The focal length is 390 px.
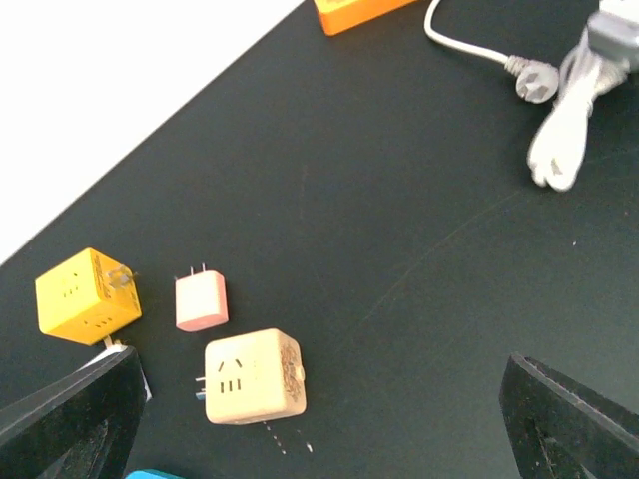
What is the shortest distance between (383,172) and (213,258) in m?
0.188

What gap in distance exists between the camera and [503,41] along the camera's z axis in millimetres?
409

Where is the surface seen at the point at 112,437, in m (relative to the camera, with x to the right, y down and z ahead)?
(-0.045, 0.042, 0.083)

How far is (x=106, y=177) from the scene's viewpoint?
48.5 centimetres

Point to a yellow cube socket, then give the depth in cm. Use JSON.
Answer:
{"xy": [88, 296], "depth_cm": 33.3}

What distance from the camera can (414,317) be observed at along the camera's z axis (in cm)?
31.2

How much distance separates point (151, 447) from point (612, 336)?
1.196ft

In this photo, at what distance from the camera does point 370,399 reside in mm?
295

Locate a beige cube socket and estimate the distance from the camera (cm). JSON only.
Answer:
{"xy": [255, 376], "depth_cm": 26.7}

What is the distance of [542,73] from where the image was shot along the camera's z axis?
0.348m

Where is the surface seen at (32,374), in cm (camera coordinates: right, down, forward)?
(-28.8, 13.2, 38.8)

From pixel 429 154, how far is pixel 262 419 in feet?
0.900

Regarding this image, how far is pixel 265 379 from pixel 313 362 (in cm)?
6.3

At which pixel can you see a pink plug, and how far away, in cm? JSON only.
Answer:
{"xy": [201, 300], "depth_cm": 34.0}

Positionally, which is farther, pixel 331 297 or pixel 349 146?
pixel 349 146

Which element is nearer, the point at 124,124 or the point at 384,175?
the point at 384,175

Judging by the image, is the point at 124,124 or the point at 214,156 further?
the point at 124,124

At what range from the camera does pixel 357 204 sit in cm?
37.1

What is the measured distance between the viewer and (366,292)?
0.331m

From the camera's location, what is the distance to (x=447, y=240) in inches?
13.07
